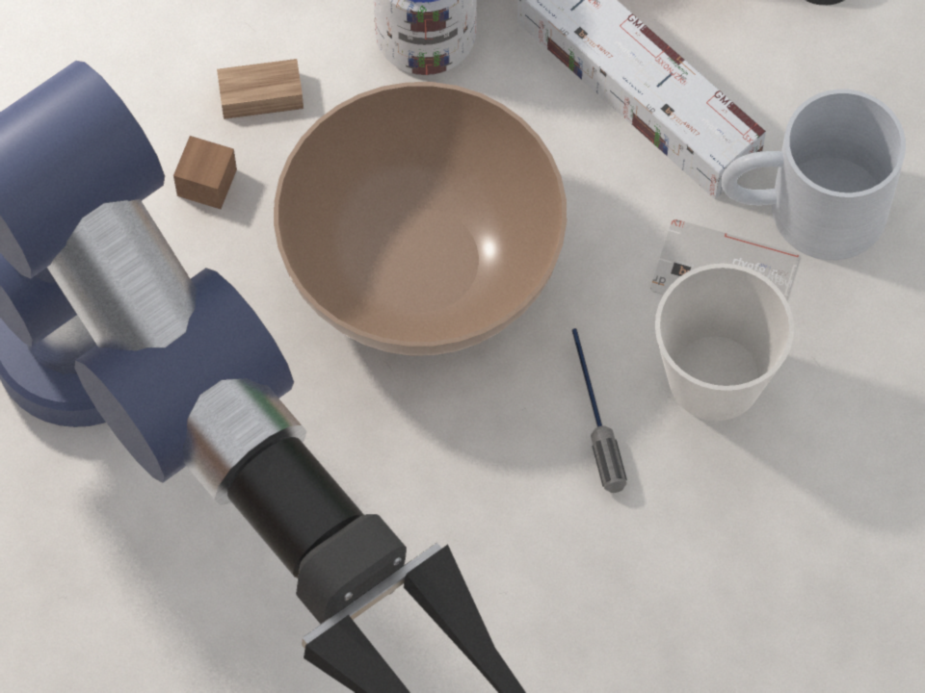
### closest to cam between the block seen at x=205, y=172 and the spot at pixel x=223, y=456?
The spot at pixel x=223, y=456

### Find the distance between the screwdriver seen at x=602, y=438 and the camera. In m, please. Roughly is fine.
Roughly 2.0 metres

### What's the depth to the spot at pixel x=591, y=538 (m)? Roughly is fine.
Roughly 2.0 metres

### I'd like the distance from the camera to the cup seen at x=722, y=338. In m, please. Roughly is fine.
Roughly 2.1 metres

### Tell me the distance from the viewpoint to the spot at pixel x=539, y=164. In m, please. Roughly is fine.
Roughly 2.1 metres

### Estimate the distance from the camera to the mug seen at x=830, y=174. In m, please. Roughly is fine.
Roughly 2.1 metres

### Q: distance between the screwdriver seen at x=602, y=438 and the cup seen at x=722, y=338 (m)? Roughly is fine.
Roughly 0.1 metres

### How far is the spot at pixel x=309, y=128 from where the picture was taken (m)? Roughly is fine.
Roughly 2.1 metres

